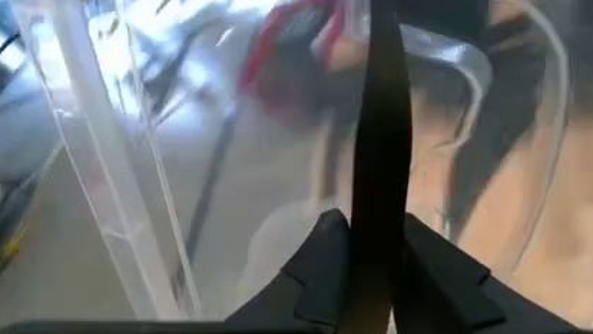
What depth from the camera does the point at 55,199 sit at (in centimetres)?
290.6

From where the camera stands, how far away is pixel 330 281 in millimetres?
72

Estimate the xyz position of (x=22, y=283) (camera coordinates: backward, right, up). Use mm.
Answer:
(-2537, -1459, -618)

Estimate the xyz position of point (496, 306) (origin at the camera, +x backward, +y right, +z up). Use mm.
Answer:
(-62, 27, -19)

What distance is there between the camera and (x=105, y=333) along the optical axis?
0.037 meters

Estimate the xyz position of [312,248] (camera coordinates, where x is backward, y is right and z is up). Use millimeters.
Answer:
(-86, 3, -15)

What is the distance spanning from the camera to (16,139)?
370.5 centimetres

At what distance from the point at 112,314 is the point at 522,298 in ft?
7.067

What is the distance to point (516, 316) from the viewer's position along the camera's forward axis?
0.060m

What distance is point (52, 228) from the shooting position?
271.7 cm

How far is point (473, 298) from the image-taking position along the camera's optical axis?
0.213ft

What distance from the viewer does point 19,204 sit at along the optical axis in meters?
3.069

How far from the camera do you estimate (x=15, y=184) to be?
317.0cm
